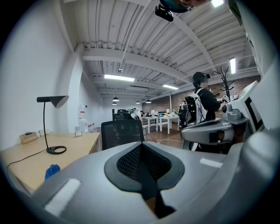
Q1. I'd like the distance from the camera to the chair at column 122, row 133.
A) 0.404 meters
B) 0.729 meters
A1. B

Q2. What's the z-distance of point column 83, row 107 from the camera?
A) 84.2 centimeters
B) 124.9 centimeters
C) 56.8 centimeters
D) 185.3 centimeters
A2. D

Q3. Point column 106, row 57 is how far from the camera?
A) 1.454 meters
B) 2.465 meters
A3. A

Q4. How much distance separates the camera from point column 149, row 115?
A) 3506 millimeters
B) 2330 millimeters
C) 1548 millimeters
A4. A

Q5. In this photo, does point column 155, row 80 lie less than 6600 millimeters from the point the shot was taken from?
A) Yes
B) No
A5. A

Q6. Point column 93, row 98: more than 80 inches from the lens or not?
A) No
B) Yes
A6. B

